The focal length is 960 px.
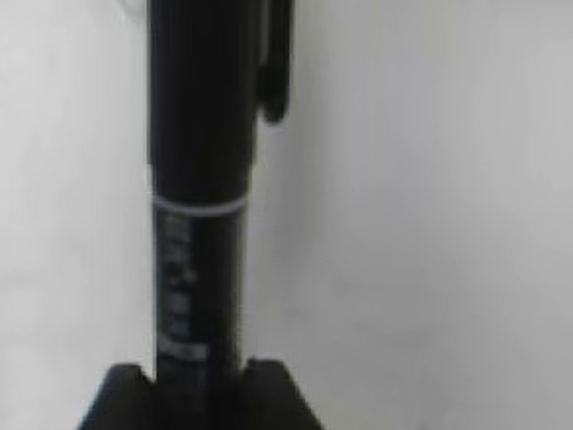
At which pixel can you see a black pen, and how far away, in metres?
(202, 196), 0.095 metres

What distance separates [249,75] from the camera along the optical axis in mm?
93

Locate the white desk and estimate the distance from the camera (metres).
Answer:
(558, 294), 0.214 metres

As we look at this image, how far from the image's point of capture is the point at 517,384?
0.216 m

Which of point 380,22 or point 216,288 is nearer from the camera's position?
point 216,288

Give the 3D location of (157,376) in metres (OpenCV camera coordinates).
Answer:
(-0.014, 0.018, 0.106)

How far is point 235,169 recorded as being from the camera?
3.78 inches

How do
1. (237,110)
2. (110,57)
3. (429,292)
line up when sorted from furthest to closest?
(429,292), (110,57), (237,110)

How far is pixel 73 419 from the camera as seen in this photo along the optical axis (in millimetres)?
198

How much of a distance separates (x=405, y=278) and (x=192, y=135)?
121mm

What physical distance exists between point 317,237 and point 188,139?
11.0cm

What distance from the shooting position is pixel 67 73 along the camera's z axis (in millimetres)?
184

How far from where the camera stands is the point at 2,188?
186 mm

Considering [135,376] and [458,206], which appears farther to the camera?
[458,206]

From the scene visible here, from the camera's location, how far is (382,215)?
0.203 metres

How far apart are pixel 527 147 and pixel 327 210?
0.044 m

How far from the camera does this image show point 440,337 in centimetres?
21.0

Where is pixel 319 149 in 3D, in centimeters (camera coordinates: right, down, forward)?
(0.7, -1.3, 19.7)

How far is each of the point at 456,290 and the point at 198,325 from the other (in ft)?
0.382
